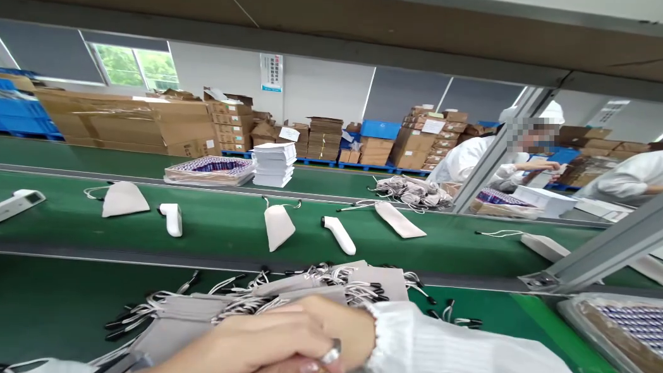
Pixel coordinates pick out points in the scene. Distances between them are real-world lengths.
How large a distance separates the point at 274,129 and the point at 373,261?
3.31m

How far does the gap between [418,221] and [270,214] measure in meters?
0.45

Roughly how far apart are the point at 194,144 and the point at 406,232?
4.176 feet

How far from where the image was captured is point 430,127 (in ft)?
9.68

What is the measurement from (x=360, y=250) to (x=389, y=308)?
25.5 centimetres

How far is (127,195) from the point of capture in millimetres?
512

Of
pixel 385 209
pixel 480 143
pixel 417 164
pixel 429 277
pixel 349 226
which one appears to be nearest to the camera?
pixel 429 277

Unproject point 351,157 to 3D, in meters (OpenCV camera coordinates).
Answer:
(0.338, -0.651, 3.453)

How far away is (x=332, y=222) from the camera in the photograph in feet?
1.56

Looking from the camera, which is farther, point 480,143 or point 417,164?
point 417,164

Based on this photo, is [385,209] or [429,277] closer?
[429,277]

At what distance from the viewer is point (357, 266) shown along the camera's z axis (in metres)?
0.32

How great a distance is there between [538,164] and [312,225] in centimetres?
101.9

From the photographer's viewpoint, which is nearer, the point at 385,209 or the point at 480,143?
the point at 385,209

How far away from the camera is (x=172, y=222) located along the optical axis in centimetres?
41.1

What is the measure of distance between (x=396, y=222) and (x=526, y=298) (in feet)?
0.98

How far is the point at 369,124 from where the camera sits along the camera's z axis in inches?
117.41

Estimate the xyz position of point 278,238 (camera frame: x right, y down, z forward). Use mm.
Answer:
(-110, 143, 393)

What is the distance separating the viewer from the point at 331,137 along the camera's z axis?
312.2 centimetres

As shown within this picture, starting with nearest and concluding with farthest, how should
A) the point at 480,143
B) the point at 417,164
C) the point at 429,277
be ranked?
1. the point at 429,277
2. the point at 480,143
3. the point at 417,164

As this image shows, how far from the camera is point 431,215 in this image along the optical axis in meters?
0.66

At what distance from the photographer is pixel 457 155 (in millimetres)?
1044

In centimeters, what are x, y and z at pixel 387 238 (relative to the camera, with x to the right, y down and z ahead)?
(14.1, 17.2, 47.8)
